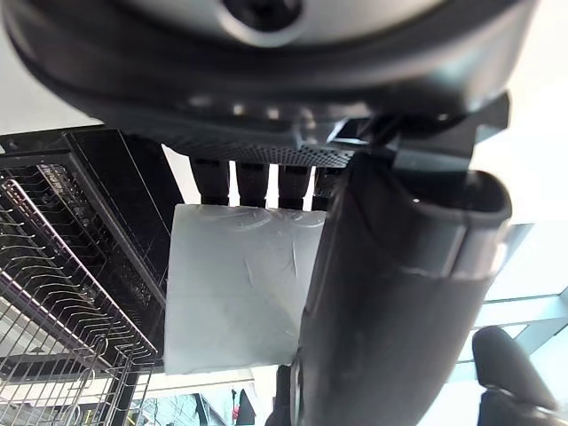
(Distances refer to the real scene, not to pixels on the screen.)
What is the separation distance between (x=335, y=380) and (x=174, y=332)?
0.066m

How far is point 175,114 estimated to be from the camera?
5.3cm

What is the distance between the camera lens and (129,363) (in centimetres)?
61.8

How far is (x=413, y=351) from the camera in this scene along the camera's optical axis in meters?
0.056

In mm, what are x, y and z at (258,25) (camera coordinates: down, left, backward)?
(-30, 6, -41)

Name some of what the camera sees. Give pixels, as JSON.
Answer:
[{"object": "cup", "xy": [235, 283]}]

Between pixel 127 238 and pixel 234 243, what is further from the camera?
pixel 127 238

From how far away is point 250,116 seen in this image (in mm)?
54

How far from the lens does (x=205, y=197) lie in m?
0.127

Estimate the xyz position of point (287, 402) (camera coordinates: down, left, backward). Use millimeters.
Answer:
(69, 3, -103)

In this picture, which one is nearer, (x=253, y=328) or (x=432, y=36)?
(x=432, y=36)

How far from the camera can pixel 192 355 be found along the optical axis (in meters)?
0.103

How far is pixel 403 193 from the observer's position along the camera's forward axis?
0.046 metres

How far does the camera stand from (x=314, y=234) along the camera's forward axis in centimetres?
11.8

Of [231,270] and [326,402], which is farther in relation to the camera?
[231,270]

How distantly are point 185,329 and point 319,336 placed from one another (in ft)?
0.198

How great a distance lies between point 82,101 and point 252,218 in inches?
2.97

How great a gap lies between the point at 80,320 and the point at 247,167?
59.6cm
